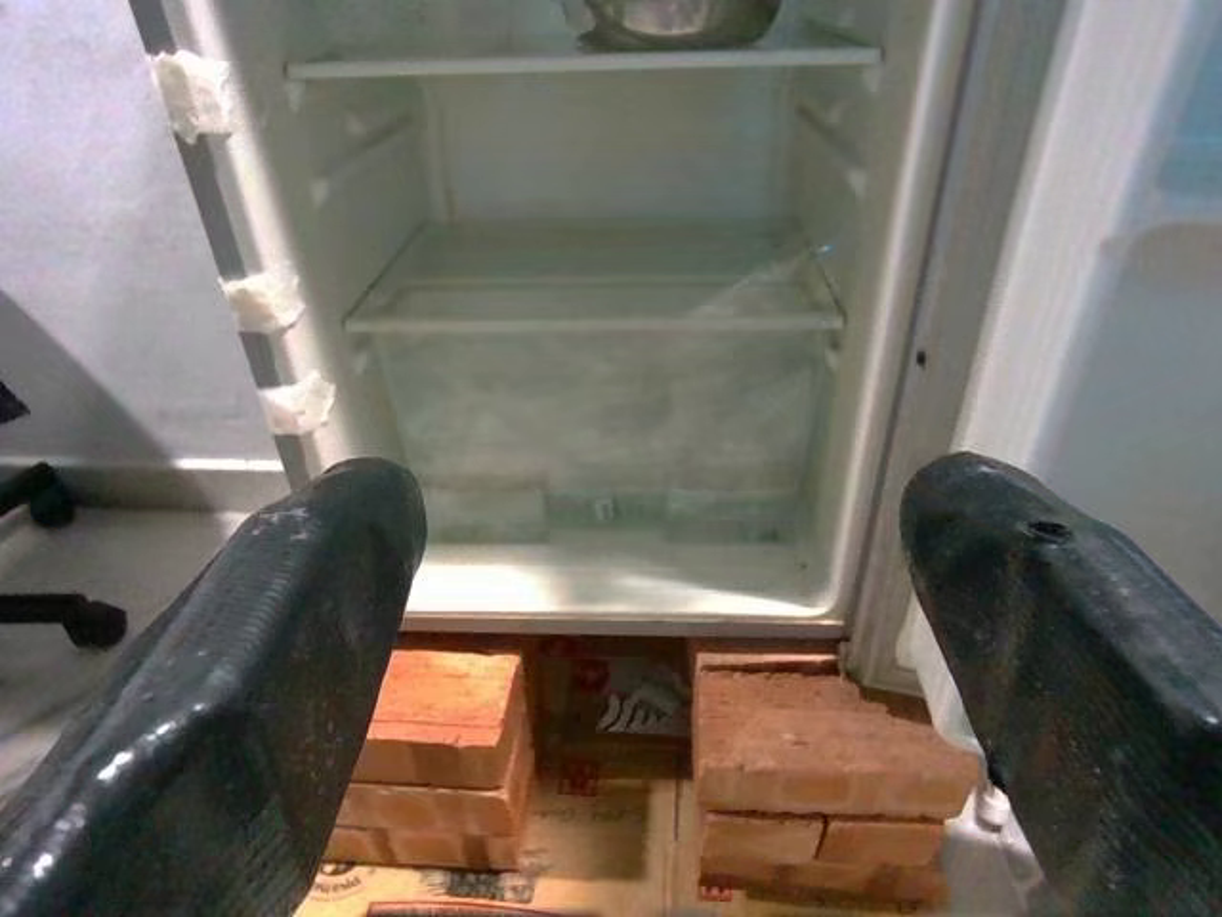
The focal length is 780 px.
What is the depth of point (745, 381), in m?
0.614
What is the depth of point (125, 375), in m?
1.034
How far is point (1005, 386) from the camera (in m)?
0.389
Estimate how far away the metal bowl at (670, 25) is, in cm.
49.5
